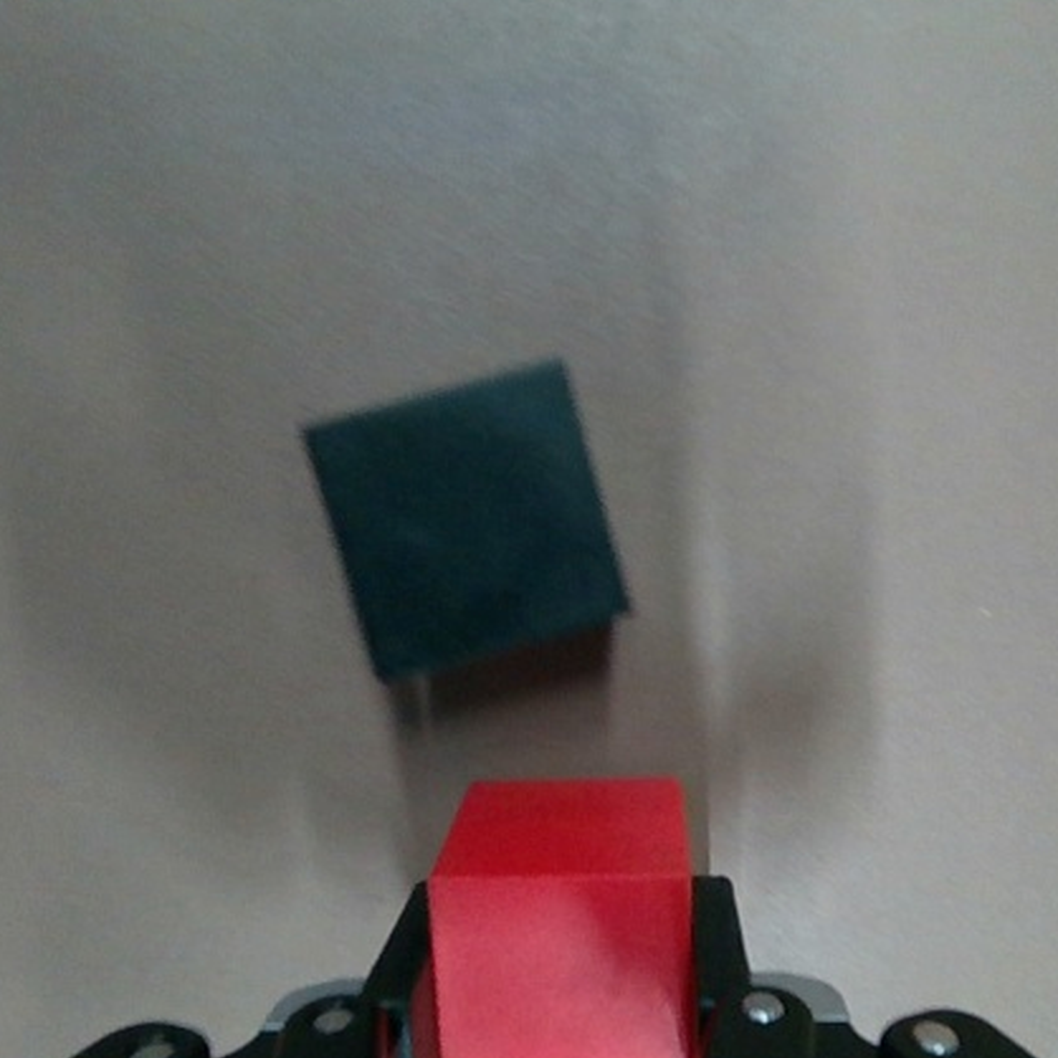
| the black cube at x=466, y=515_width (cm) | 3.1 |
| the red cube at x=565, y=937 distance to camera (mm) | 130 |
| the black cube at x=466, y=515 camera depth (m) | 0.114 |
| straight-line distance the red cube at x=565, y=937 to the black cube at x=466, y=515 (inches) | 2.3 |
